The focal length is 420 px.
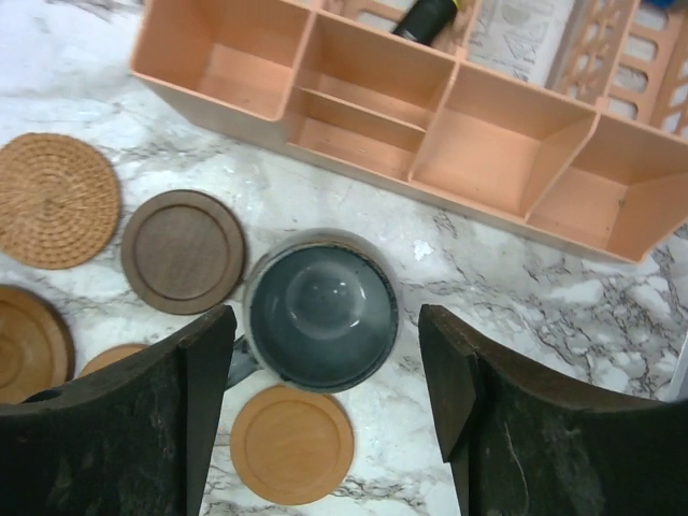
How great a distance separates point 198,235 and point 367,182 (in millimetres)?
126

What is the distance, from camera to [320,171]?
0.308 metres

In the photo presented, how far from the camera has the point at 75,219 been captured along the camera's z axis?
0.300 metres

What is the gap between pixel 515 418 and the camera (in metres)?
0.070

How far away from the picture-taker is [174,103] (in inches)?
10.19

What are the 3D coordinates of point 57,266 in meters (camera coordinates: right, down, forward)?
(-0.207, 0.004, 0.301)

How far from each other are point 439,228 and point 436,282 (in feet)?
0.130

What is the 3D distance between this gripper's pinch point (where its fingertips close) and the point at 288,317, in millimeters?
150

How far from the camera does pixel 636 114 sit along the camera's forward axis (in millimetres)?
309

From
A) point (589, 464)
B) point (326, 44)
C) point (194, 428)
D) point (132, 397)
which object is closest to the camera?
point (589, 464)

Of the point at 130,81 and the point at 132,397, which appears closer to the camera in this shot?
the point at 132,397

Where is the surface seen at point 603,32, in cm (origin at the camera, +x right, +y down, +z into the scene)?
(15.3, -13.5, 24.9)

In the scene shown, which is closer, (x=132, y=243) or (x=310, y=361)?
(x=310, y=361)

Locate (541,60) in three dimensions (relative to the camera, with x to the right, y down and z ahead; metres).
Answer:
(0.136, -0.139, 0.293)

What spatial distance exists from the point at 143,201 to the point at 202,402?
0.236 metres

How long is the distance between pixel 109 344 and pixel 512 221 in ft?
0.969

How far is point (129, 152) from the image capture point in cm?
30.4

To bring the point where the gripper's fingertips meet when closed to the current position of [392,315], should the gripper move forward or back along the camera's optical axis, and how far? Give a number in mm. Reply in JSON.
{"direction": "forward", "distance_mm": 74}

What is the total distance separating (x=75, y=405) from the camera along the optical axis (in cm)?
6.5

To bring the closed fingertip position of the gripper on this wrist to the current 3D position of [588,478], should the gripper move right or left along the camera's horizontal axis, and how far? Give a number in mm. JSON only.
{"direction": "right", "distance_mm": 39}

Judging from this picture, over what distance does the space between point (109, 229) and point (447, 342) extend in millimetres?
276

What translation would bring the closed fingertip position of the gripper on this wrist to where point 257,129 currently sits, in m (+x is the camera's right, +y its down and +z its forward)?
(-0.046, -0.096, 0.103)

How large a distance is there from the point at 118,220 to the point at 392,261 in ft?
0.659

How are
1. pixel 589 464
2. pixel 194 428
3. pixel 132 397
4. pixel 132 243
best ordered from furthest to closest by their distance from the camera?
pixel 132 243 > pixel 194 428 > pixel 132 397 > pixel 589 464

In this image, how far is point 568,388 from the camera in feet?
0.242

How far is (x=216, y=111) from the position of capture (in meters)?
0.240

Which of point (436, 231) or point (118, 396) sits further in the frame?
point (436, 231)
